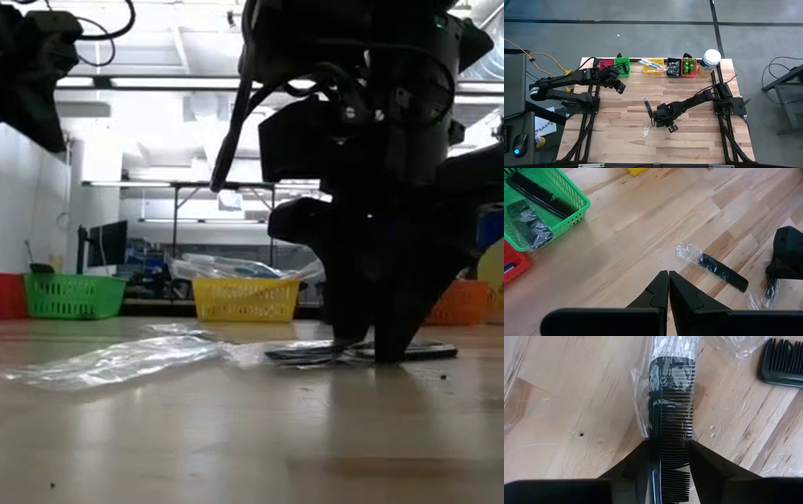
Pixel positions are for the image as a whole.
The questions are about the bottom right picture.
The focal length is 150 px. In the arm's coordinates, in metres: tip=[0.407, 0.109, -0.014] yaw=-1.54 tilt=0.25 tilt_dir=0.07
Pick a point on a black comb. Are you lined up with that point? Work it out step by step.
Black comb: at (670, 429)
Spot straight below the gripper: (670, 445)
Gap right in the image ≈ -0.002 m
Gap up in the image ≈ 0.014 m
Image right, in the arm's axes = (cos(yaw), sin(yaw)) = (cos(-1.54), sin(-1.54)) = (0.031, -1.000)
Image up, in the arm's axes = (-sin(yaw), cos(yaw)) = (1.000, 0.031)
Move = gap right * image right + gap up * image up = -0.002 * (0.031, -1.000) + 0.014 * (1.000, 0.031) = (0.014, 0.002) m
Target = tip + move = (0.407, 0.109) + (0.014, 0.002) = (0.421, 0.111) m
Distance to move = sqrt(0.014^2 + 0.002^2) = 0.014 m
Lined up (within 0.02 m)? 0.014 < 0.02, so yes
